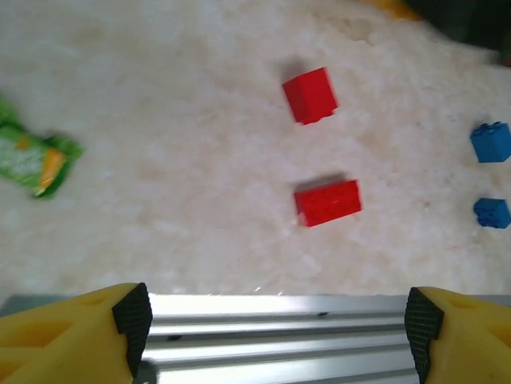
What is the depth gap between the gripper fingertips and the small blue four-stud plastic brick at (491,139), along the approach direction only?
A. 32.5 centimetres
B. 58.5 centimetres
-> A
How far do the fingertips need to slide left or right to match up with the small blue four-stud plastic brick at (491,139)?
A. left by 25.7 centimetres
B. right by 25.7 centimetres
-> B
